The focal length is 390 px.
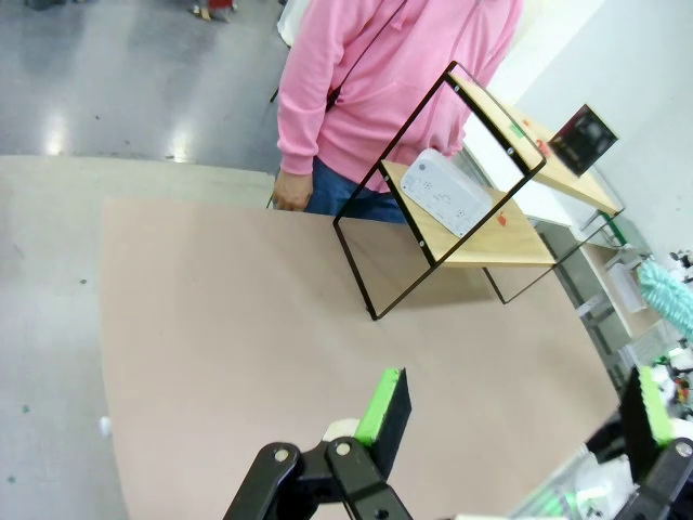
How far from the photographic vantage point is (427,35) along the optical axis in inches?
24.18

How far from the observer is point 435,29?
0.611 metres

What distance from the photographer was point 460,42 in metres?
0.649

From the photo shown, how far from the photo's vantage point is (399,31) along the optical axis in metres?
0.612
